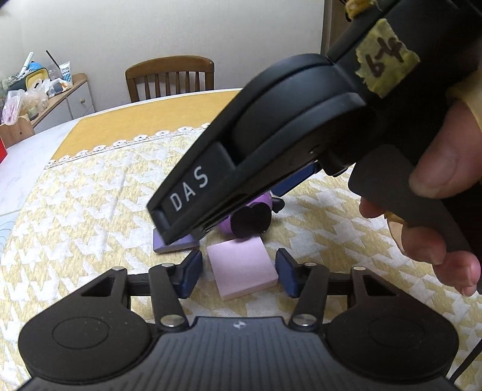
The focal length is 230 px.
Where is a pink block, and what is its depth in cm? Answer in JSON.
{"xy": [243, 269], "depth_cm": 14.6}
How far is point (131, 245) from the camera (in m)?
0.175
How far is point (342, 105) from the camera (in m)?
0.042
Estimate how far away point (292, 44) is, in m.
1.007
